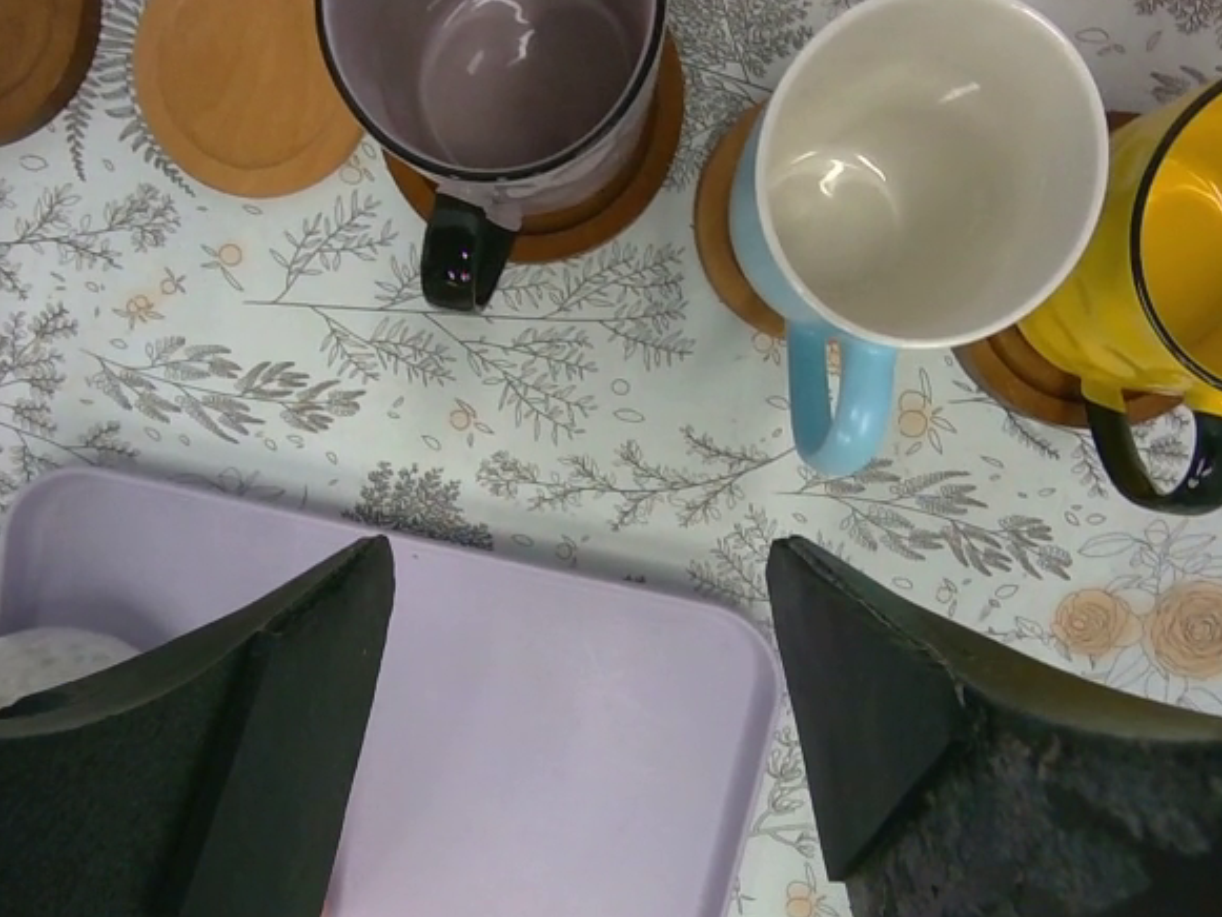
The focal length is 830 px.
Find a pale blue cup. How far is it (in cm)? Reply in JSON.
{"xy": [920, 184], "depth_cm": 27.0}
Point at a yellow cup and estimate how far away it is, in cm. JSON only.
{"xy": [1149, 314], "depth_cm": 20.7}
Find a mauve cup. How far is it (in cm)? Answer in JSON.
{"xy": [499, 62], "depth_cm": 28.3}
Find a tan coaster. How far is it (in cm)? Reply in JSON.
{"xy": [560, 234], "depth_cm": 29.3}
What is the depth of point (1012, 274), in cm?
20.8
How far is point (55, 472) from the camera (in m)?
0.31
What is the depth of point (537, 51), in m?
0.28
